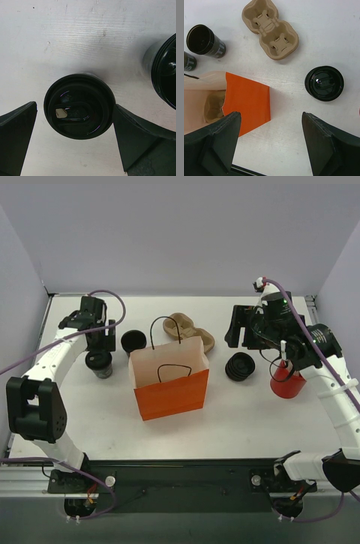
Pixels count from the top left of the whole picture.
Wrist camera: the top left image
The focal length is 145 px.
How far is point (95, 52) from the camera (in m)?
0.25
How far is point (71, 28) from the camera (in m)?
0.24
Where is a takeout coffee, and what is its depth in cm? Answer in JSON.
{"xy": [79, 111], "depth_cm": 16.4}
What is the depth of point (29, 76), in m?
0.28
